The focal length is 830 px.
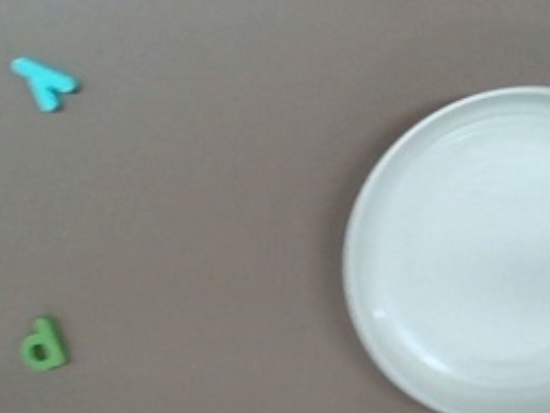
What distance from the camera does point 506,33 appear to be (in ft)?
1.533

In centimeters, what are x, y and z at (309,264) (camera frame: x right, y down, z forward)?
(2.1, 3.5, 50.1)

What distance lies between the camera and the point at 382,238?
1.582 feet

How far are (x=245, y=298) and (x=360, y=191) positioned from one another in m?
0.096

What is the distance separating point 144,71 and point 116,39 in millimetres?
23

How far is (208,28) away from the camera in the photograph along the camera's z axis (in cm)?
48.5

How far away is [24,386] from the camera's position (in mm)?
534

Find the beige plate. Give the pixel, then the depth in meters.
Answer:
[521,255], 0.481 meters

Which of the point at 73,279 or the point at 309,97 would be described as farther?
the point at 73,279

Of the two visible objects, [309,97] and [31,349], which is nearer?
[309,97]

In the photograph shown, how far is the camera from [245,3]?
48.1cm

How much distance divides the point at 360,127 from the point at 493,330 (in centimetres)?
14.6

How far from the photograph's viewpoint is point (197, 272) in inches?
20.04

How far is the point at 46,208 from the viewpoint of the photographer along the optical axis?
513 millimetres

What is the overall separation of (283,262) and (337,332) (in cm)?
5.5

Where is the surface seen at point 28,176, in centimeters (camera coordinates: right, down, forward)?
(-14.5, -1.6, 51.0)

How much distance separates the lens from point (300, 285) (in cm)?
50.3

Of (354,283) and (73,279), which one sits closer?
(354,283)
